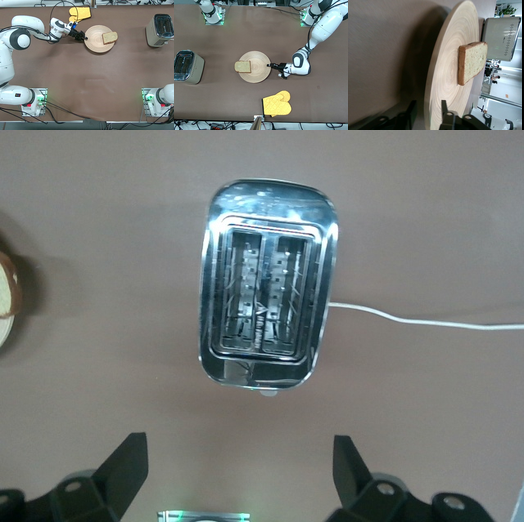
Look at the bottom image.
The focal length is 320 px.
Query: For the toaster @ (266,322), is its width over 2.7 inches?
Result: Yes
Query: The toaster @ (266,322): how long? [inches] Just the number.
Result: 9.8
Query: What depth does the camera see the toaster @ (266,322) at? [inches] Just the number.
Result: 15.1
